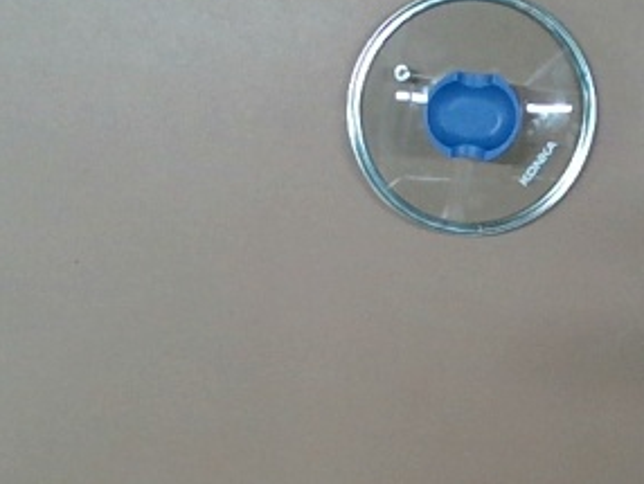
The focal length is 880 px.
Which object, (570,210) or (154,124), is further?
(154,124)

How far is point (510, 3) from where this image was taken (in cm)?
58.9

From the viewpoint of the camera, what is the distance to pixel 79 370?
2.258 ft

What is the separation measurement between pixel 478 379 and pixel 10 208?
1.206ft

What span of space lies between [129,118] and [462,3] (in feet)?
0.83

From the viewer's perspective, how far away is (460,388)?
0.64 metres

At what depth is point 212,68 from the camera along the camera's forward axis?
0.63 m

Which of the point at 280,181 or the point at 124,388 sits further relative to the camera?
the point at 124,388

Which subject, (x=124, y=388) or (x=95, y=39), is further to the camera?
(x=124, y=388)

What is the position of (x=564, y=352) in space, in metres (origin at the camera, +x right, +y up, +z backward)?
(0.177, -0.081, -0.624)

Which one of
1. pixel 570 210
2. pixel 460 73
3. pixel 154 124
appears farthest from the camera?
pixel 154 124

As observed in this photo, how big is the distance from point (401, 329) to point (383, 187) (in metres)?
0.10

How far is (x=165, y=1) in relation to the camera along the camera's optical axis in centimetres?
62.9

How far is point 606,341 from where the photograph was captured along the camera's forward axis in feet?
2.02

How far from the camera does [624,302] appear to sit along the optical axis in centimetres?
61.0

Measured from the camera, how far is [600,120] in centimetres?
59.2

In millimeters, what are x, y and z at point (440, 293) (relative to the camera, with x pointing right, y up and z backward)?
(87, -38, -632)

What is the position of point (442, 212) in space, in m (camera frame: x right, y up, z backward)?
(0.087, 0.021, -0.622)

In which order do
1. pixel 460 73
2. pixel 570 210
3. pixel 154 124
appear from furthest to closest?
pixel 154 124 → pixel 570 210 → pixel 460 73

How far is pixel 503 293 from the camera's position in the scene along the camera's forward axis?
62.4cm

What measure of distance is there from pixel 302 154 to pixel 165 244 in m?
0.12

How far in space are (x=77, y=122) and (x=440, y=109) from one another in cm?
27.0

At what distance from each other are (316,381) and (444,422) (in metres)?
0.10
